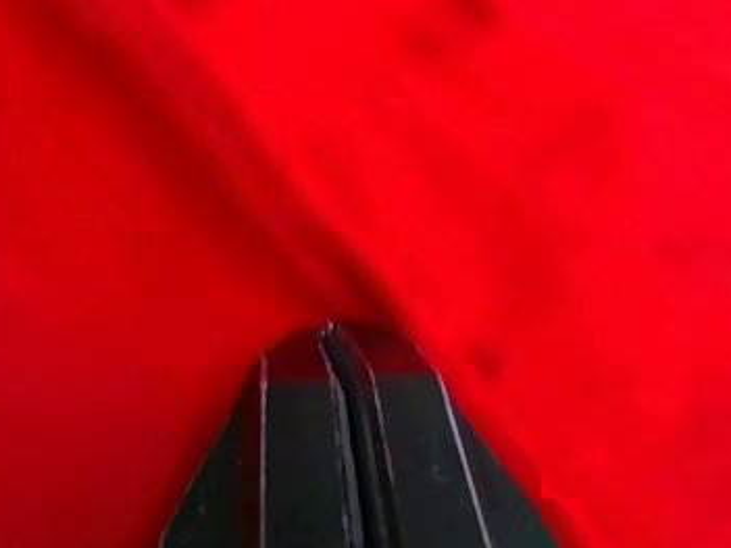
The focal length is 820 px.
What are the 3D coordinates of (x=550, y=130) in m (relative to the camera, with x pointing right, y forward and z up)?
(0.027, 0.126, 0.021)

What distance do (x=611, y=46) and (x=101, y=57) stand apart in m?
0.085

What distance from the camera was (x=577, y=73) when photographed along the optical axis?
136 millimetres

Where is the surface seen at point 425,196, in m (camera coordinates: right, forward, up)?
(0.008, 0.111, 0.010)

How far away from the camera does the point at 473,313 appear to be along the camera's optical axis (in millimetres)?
103

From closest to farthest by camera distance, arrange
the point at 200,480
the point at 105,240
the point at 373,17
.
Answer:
the point at 200,480, the point at 105,240, the point at 373,17

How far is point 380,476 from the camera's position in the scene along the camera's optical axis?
0.207ft

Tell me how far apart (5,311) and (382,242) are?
4.5cm

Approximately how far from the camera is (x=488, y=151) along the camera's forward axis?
120mm

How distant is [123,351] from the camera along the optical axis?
0.088m

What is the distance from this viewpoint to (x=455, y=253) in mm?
107

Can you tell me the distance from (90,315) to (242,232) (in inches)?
0.80

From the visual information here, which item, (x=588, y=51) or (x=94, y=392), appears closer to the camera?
(x=94, y=392)

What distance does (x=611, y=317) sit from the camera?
0.110 meters

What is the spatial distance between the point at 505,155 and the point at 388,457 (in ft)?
0.220

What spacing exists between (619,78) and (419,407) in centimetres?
8.9

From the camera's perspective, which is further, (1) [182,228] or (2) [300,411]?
(1) [182,228]

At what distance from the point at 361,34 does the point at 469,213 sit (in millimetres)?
34

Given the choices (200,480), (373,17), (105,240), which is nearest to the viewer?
(200,480)

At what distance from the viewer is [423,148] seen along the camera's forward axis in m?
0.116

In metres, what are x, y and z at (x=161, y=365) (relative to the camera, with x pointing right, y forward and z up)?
(-0.023, 0.089, -0.010)

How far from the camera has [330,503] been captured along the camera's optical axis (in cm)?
6.1

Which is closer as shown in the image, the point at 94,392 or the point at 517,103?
the point at 94,392
